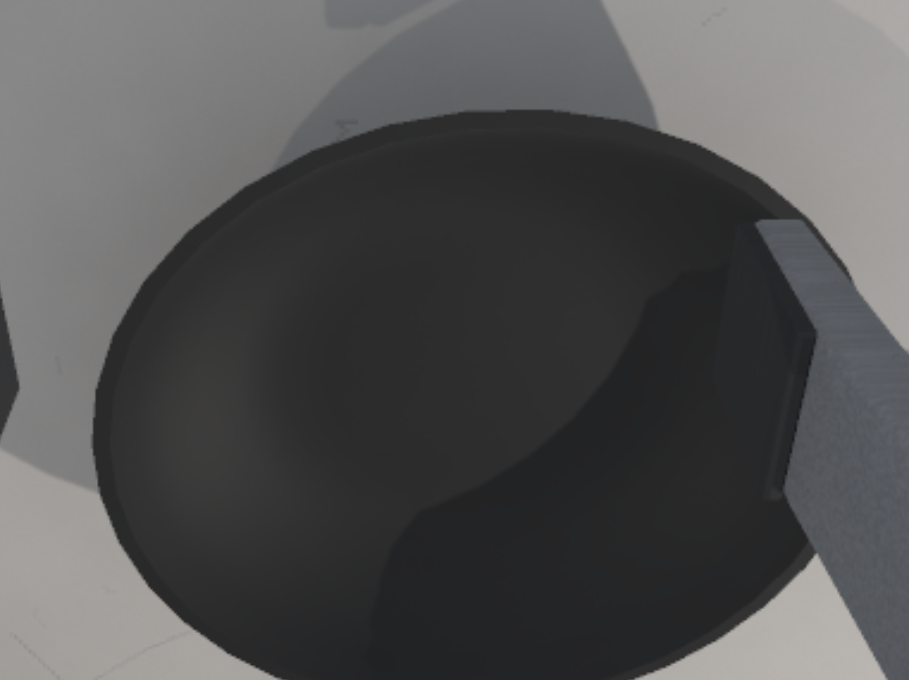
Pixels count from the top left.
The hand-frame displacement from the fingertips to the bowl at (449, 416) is 2 cm to the right, 6 cm down and 5 cm forward.
